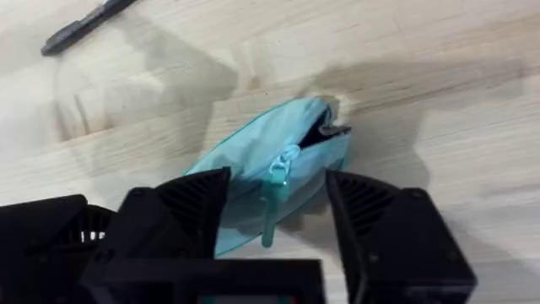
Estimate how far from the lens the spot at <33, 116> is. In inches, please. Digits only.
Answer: 14.1
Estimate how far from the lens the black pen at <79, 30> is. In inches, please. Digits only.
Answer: 12.8
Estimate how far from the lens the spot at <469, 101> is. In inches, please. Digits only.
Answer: 9.8
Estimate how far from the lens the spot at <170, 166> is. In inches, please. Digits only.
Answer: 12.7
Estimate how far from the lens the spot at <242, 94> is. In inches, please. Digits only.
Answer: 11.6
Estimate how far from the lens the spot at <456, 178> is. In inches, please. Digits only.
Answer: 10.2
